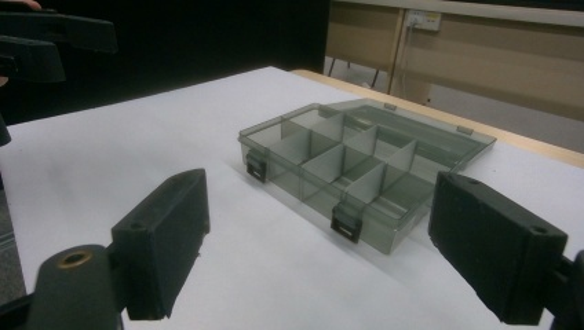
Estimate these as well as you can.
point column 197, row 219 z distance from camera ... 8 cm
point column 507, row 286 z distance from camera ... 7 cm
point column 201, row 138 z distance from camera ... 40 cm
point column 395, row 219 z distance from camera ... 22 cm
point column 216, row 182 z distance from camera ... 32 cm
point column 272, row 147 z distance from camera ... 30 cm
